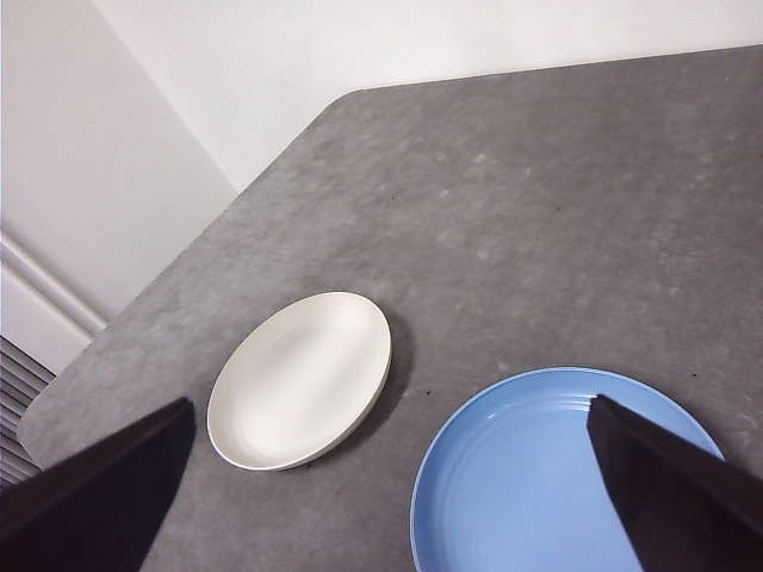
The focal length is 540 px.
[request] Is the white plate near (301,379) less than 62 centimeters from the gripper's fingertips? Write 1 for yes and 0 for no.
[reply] 1
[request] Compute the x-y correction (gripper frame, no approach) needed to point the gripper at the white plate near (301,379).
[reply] 9.1 centimeters left, 21.3 centimeters down
